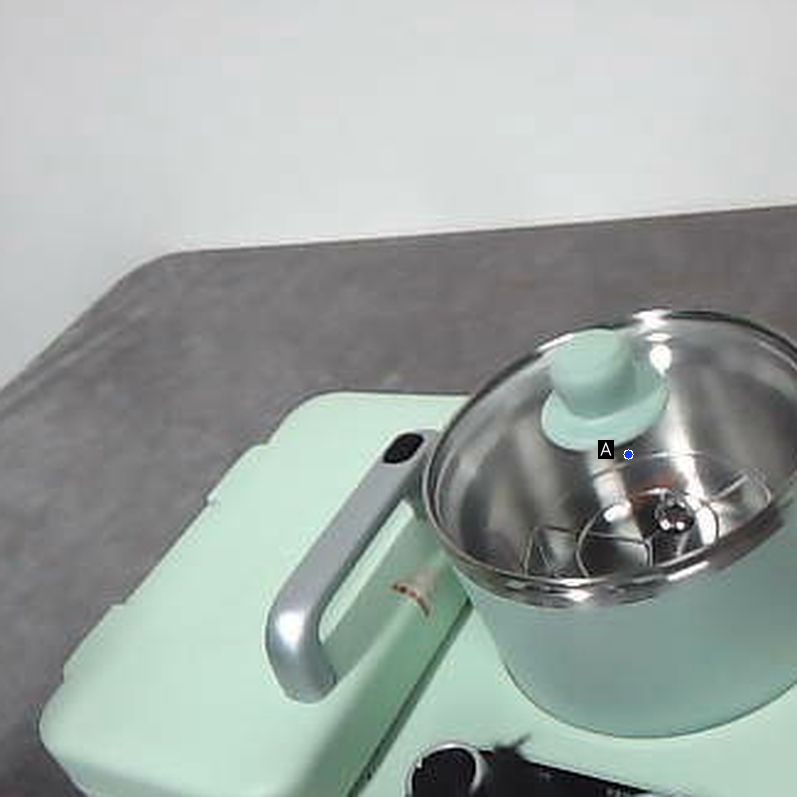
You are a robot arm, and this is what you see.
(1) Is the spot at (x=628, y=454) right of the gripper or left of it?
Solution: Right.
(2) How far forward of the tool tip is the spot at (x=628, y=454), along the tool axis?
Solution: 29.5 cm.
